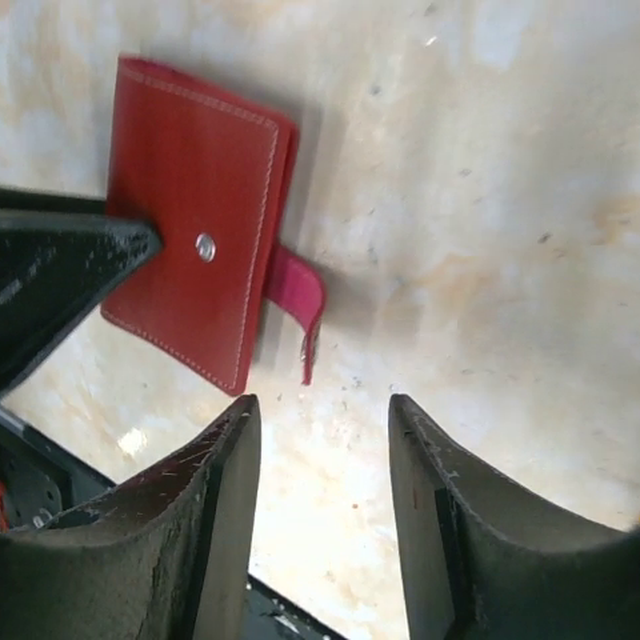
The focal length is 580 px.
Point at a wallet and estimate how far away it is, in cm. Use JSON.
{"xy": [204, 147], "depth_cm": 18.5}
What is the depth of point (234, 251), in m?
0.19
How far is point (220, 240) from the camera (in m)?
0.20
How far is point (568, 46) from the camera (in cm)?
13.8
